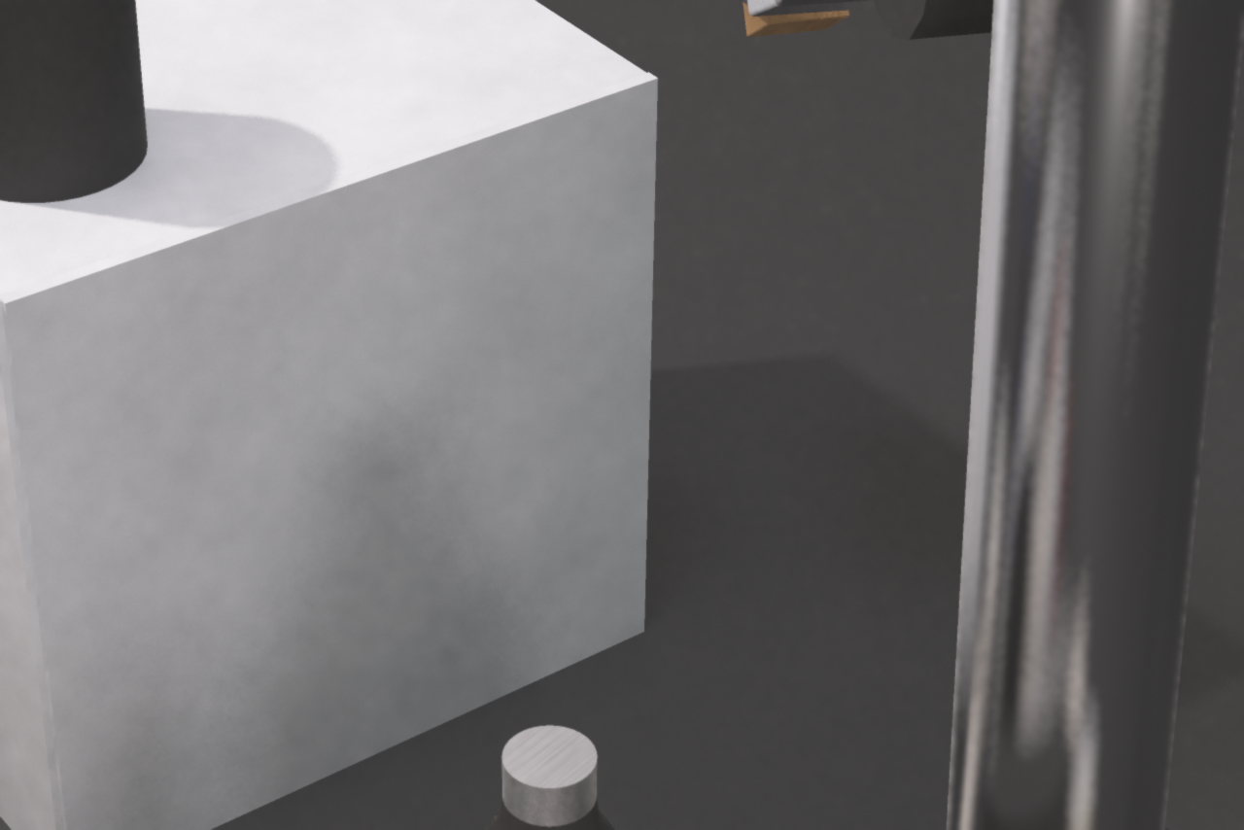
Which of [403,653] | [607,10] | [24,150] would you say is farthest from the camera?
[607,10]

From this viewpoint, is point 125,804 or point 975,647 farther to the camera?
point 125,804

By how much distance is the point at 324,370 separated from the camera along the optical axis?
130.4 cm

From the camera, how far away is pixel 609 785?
56.06 inches

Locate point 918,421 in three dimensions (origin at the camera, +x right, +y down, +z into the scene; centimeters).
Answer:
(16.1, 0.3, 167.2)

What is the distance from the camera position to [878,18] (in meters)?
2.062

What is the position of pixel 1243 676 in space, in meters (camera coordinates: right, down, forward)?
(0.302, 0.127, 1.496)

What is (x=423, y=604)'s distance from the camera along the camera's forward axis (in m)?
1.411

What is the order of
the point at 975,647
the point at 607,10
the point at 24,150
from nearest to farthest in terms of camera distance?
the point at 975,647 < the point at 24,150 < the point at 607,10

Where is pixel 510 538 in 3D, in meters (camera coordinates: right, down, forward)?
(-0.052, 0.057, 1.426)

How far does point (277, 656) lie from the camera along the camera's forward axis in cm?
136.9

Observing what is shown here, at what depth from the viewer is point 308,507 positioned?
133.7 centimetres

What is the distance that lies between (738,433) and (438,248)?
385mm

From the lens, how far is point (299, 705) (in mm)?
1392

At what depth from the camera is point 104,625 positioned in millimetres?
1296

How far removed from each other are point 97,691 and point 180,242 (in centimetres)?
21.2

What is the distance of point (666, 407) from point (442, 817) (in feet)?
1.147

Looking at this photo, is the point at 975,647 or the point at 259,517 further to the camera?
the point at 259,517

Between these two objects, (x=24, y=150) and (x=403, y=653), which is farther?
(x=403, y=653)

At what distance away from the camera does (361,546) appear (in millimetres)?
1368

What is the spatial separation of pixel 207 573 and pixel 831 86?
78.6cm

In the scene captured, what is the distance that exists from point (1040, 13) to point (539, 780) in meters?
0.282

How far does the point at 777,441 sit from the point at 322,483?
0.384 m
